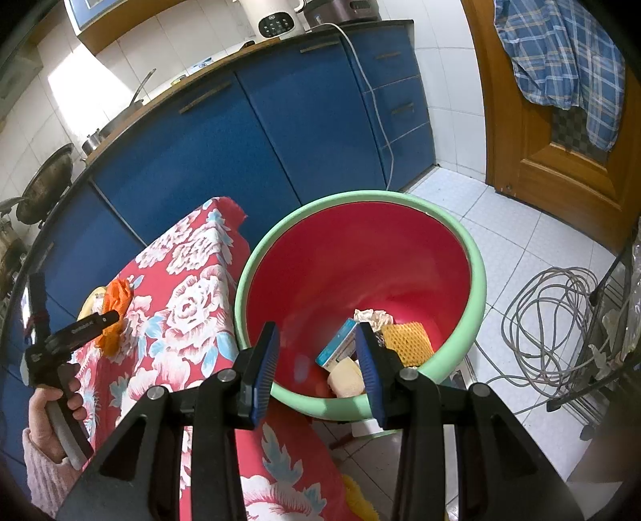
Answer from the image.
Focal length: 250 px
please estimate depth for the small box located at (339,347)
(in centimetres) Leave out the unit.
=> 36.9
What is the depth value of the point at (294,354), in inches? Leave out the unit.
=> 12.5
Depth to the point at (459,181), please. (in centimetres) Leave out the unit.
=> 100.0
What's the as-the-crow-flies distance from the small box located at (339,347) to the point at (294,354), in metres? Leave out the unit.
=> 0.084
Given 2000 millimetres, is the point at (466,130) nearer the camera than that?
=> Yes
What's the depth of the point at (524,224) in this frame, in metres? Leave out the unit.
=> 0.720
